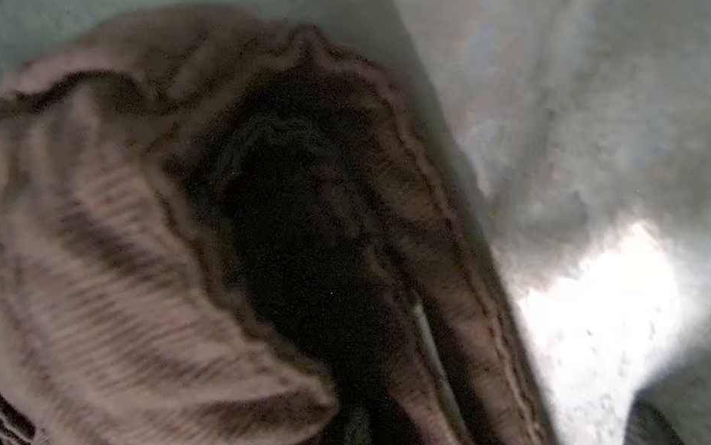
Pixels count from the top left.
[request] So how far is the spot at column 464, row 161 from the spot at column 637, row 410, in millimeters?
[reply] Estimated: 52 millimetres.
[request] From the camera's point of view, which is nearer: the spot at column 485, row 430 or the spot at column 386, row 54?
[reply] Should be the spot at column 386, row 54.
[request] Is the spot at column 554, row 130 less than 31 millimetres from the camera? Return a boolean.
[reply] false
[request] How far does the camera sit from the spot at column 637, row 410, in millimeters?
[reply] It's 86 millimetres away.
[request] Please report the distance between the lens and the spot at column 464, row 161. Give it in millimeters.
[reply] The depth is 84 millimetres.
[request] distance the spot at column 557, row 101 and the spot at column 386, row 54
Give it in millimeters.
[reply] They're about 30 millimetres apart.
